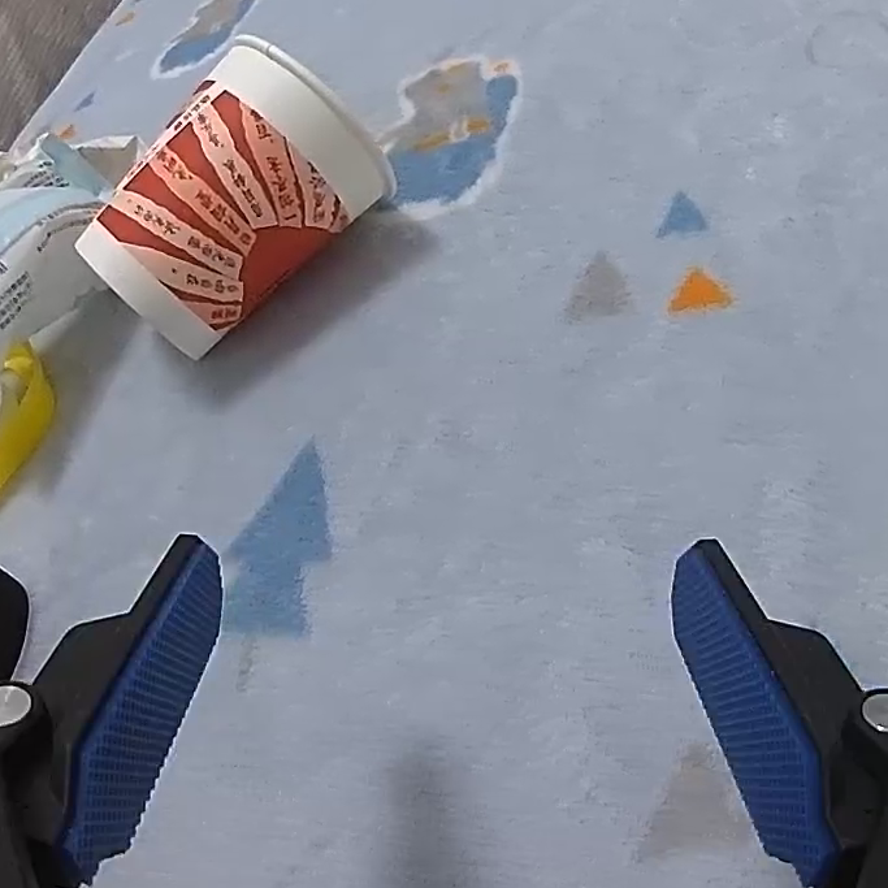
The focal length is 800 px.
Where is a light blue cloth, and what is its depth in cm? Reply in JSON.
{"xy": [876, 199], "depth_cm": 20.0}
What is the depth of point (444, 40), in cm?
31.6
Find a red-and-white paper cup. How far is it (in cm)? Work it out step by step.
Pixel: (263, 169)
Edges: (127, 302), (334, 95)
Size in pixels = sqrt((334 - 127)**2 + (302 - 95)**2) = 293 px
Physical size ~ 8.1 cm
Depth = focal length * physical size / size in pixels = 800 * 8.1 / 293 = 22.1 cm
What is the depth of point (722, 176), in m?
0.223
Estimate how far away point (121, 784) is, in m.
0.072
